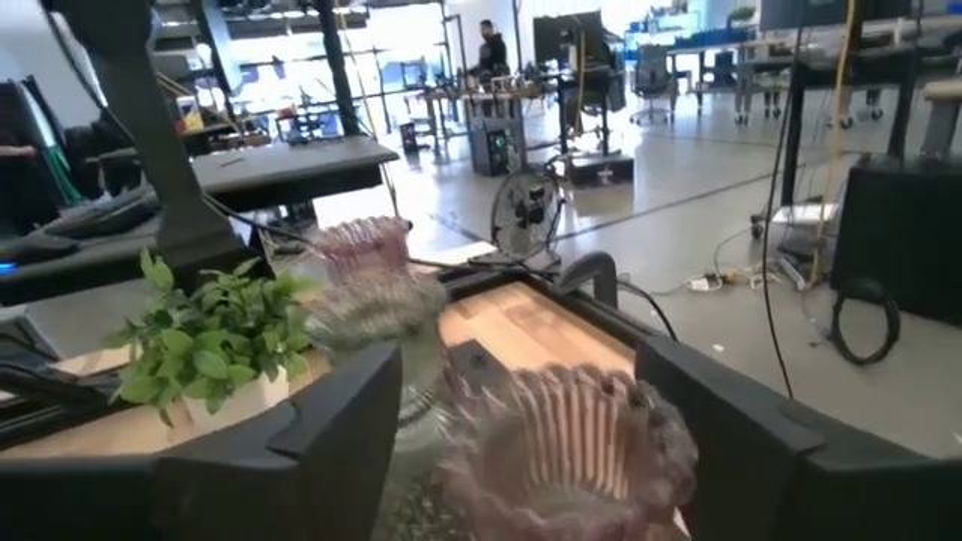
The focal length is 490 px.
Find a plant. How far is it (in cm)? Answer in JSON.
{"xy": [215, 337], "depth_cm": 36.0}
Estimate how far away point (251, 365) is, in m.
0.380
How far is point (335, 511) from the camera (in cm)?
6.7
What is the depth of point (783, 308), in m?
2.021
